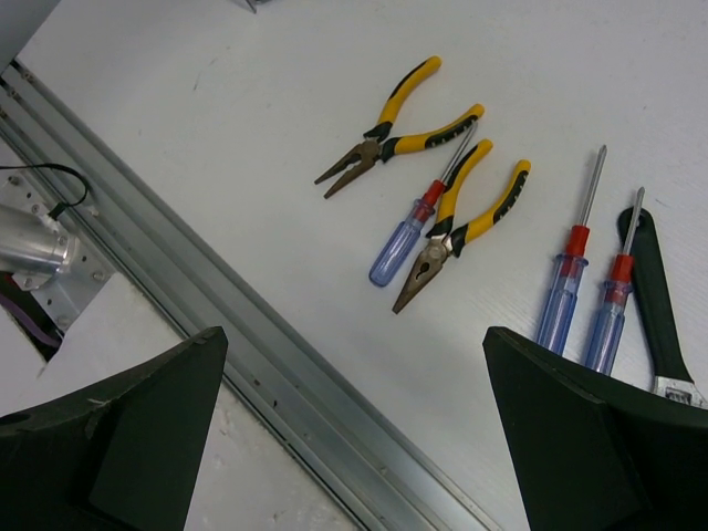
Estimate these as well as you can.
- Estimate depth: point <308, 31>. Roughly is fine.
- It's 0.45 metres away.
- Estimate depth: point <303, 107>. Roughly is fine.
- It's 0.43 metres away.
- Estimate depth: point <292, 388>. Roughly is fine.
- It's 0.38 metres away.
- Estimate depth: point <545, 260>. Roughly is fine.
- It's 0.35 metres away.
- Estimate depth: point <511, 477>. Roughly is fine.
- It's 0.33 metres away.
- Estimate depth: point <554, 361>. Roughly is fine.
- It's 0.11 metres away.
